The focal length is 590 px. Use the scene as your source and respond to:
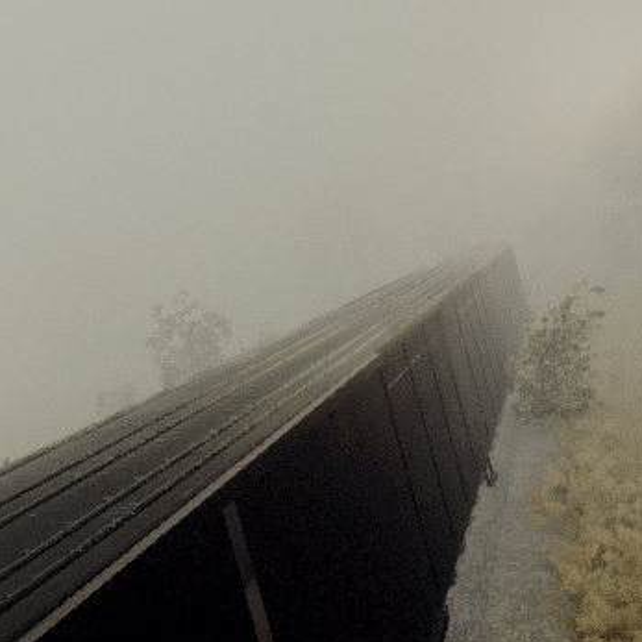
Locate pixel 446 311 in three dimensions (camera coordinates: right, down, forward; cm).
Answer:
(259, -21, 1254)

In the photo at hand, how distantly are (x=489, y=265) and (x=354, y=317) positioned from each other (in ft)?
31.0

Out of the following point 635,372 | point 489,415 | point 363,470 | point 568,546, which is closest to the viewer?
point 363,470

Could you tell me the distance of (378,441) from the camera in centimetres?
743

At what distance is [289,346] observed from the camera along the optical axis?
8.49m

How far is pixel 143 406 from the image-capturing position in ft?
22.1

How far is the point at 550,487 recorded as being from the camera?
45.1 feet

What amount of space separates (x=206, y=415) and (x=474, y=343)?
399 inches

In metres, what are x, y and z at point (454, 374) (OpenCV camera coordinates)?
(2.60, 1.05, 11.93)

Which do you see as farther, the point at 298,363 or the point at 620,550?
the point at 620,550

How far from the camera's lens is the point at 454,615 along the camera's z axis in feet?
32.8

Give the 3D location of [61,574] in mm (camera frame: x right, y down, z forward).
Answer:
(-1394, 1350, 3164)

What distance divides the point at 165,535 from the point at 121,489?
82cm

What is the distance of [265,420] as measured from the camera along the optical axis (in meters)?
5.40

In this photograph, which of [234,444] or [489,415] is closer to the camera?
[234,444]

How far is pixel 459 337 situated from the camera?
1318 cm

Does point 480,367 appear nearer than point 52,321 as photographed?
Yes

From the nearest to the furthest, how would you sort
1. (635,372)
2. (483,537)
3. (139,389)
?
(483,537) → (635,372) → (139,389)
